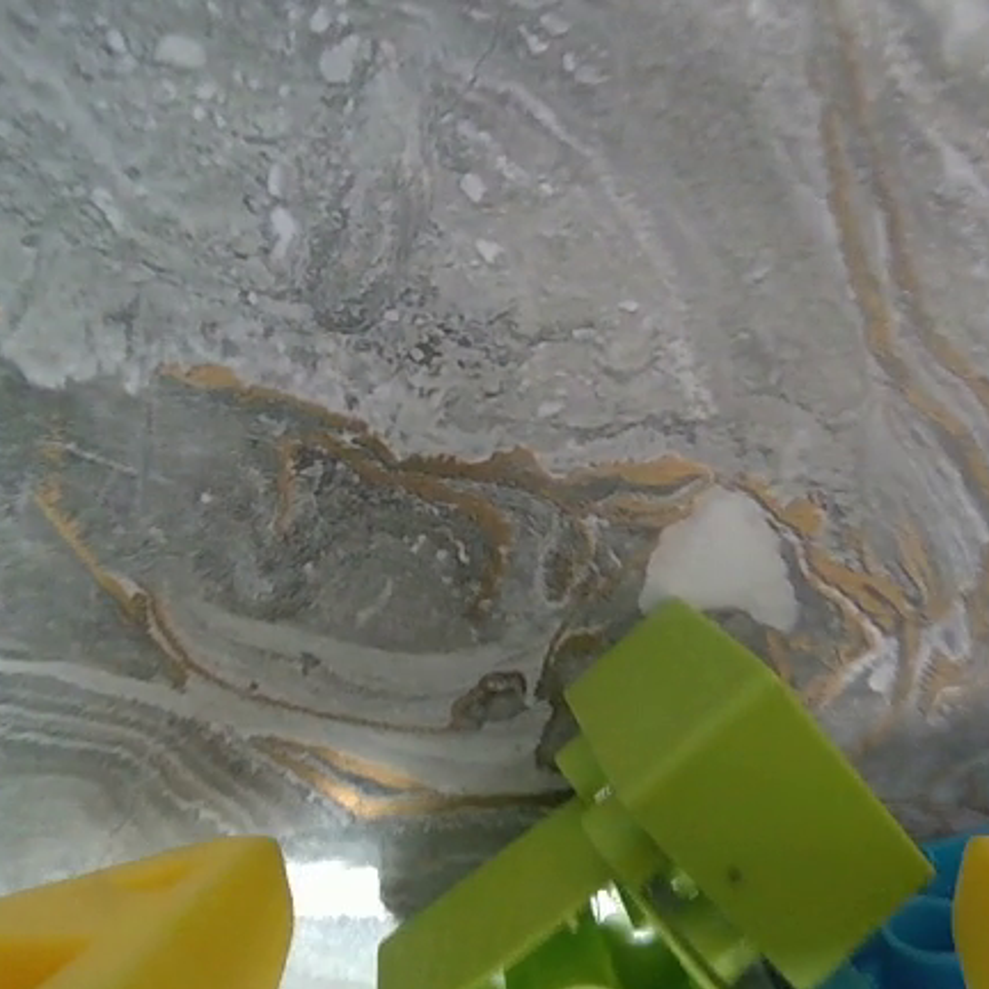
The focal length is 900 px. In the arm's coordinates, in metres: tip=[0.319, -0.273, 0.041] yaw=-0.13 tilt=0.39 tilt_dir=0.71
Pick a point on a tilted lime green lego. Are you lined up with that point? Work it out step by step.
Tilted lime green lego: at (717, 774)
Where the gripper would land: (618, 883)
Error right in the image ~ 0.007 m
Error up in the image ~ 0.015 m
Image right, in the arm's axes = (cos(yaw), sin(yaw)) = (cos(-0.13), sin(-0.13)) = (0.992, -0.130)
Image up, in the arm's axes = (-sin(yaw), cos(yaw)) = (0.130, 0.992)
Move = error right * image right + error up * image up = 0.007 * (0.992, -0.130) + 0.015 * (0.130, 0.992) = (0.009, 0.014) m
New position = tip + move = (0.319, -0.273) + (0.009, 0.014) = (0.328, -0.259) m
Length of the move = sqrt(0.009**2 + 0.014**2) = 0.017 m
Lined up (within 0.02 m)? 0.017 < 0.02, so yes
